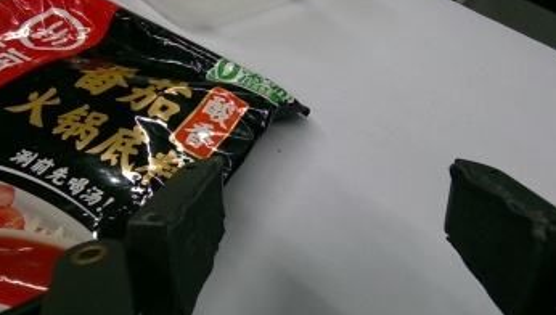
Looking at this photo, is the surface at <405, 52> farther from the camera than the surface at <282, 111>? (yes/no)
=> yes
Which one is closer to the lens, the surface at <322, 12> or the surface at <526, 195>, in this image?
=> The surface at <526, 195>, I think.
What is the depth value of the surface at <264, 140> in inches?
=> Roughly 7.1 in from the viewpoint.
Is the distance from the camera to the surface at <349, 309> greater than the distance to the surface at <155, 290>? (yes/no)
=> yes
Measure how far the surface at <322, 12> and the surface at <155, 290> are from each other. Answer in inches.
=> Straight line: 10.5 in.
